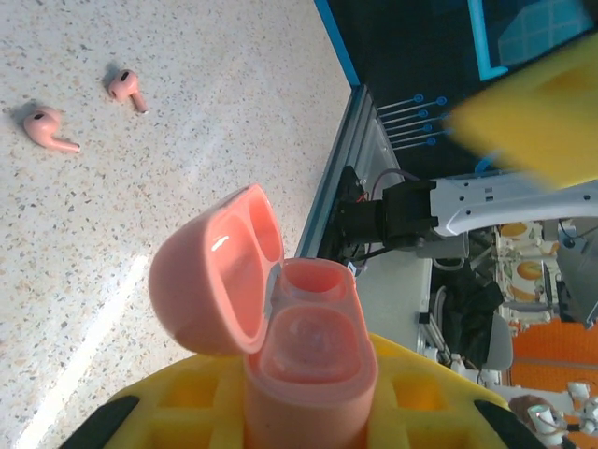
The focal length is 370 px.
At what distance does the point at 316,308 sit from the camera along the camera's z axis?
6.9cm

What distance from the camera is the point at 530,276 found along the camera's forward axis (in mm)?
3767

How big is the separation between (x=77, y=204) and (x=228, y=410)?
0.727 feet

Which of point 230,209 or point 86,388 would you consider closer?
point 230,209

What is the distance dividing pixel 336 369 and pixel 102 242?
230 mm

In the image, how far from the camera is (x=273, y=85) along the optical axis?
0.433 metres

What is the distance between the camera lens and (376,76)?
68.1cm

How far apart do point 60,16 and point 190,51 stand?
11.0 cm

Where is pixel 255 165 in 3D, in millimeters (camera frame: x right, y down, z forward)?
(-46, -63, 390)

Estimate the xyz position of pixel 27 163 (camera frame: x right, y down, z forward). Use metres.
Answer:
(-0.158, -0.035, 0.209)

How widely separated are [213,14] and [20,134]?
22.6cm

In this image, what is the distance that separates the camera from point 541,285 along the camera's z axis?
11.912 ft

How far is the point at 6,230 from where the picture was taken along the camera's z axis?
198 mm

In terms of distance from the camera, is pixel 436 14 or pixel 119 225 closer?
pixel 119 225

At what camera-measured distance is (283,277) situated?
0.081 m

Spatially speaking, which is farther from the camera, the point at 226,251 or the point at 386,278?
the point at 386,278

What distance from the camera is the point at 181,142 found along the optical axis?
1.011ft

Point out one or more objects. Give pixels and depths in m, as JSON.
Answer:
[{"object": "pink case", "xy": [313, 341], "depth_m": 0.063}]
